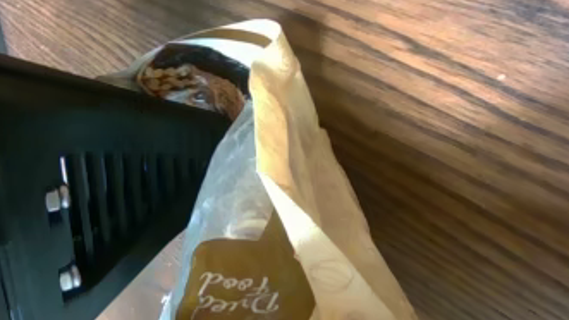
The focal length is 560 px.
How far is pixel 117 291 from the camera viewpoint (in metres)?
0.137

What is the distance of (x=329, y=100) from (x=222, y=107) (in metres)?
0.032

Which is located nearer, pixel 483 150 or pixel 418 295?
pixel 483 150

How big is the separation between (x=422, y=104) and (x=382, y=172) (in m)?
0.021

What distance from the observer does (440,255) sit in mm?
123

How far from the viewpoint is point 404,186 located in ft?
0.411

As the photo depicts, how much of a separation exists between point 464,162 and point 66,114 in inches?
3.20

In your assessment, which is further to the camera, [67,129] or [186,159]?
[186,159]

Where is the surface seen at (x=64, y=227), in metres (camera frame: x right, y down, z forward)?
(-0.049, 0.015, 0.121)

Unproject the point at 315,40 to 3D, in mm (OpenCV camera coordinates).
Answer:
(7, -28, 132)

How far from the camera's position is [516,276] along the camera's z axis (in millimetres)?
110

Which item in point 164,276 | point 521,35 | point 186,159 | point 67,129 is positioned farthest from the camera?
point 164,276

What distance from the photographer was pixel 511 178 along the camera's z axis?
0.341ft

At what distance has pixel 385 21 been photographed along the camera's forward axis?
0.115 metres

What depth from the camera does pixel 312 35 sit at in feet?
0.434

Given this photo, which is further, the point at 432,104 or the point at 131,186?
the point at 131,186

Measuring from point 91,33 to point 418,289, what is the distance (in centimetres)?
17.3

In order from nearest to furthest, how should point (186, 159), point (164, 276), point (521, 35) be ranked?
point (521, 35)
point (186, 159)
point (164, 276)

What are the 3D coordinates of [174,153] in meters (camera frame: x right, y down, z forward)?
(-0.028, -0.001, 0.141)

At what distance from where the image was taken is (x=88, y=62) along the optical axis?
0.246m

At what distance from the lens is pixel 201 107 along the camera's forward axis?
0.153 m

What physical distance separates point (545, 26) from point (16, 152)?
97 mm

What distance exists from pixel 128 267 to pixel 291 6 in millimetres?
76
